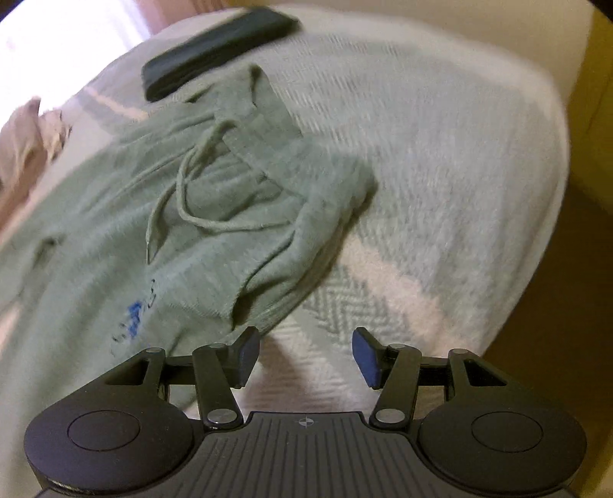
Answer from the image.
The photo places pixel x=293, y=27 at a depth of 17.7 inches.
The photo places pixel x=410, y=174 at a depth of 8.1 inches.
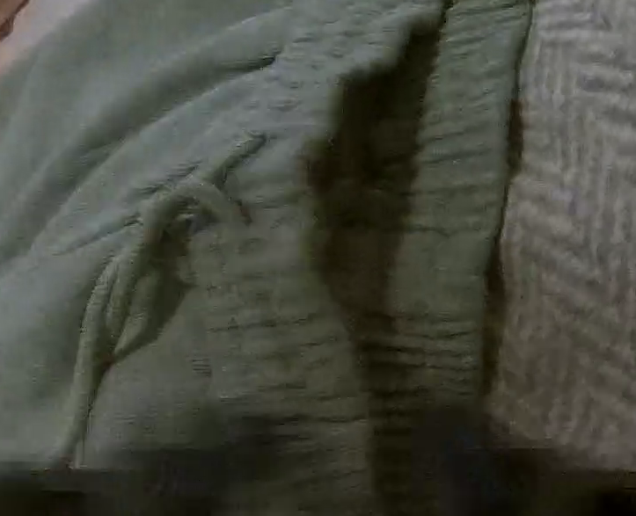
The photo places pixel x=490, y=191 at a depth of 5.7 inches.
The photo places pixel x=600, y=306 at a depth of 4.9 inches.
